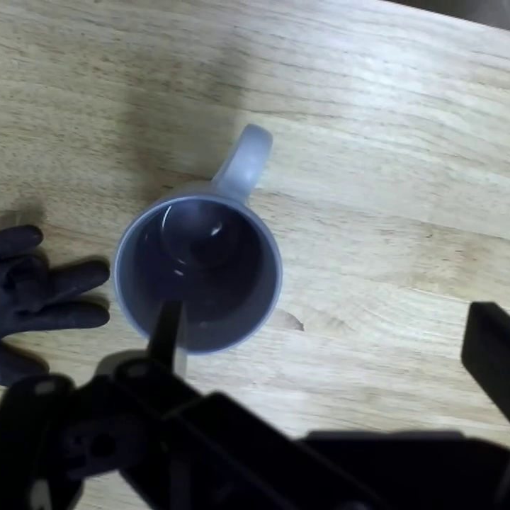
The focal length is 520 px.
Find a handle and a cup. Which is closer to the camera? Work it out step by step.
Handle: at (242, 168), depth ≈ 26.6 cm
Cup: at (197, 257), depth ≈ 37.9 cm
Comparison: 26.6 < 37.9
Closer to the camera: handle
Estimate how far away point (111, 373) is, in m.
0.114
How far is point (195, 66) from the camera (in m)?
0.353
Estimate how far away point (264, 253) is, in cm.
28.7
